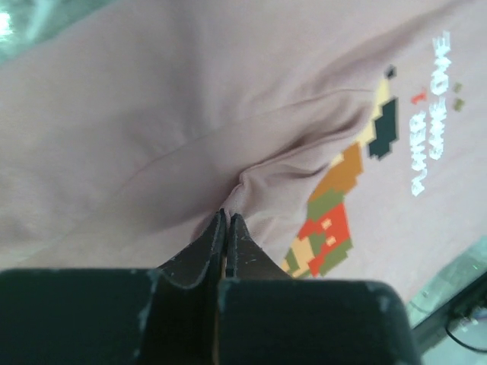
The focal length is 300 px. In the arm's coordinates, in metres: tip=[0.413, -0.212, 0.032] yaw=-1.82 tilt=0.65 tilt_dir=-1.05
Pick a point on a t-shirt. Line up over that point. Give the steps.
T-shirt: pixel (163, 113)
Going straight down, the gripper lands at: (223, 212)
Offset right in the image ≈ -0.026 m
Offset up in the image ≈ 0.055 m
Image right, in the arm's axes = (cos(yaw), sin(yaw)) = (cos(-1.82), sin(-1.82)) = (-0.247, -0.969)
Image up, in the arm's axes = (-sin(yaw), cos(yaw)) = (0.969, -0.247)
Move = offset right · image right + offset up · image up = -0.026 · (-0.247, -0.969) + 0.055 · (0.969, -0.247) = (0.060, 0.012) m
Goal = tip + move = (0.413, -0.212) + (0.060, 0.012) = (0.473, -0.200) m
Distance to move = √(0.060² + 0.012²) = 0.061 m
Lined up already (within 0.02 m)? 0.061 ≥ 0.02, so no
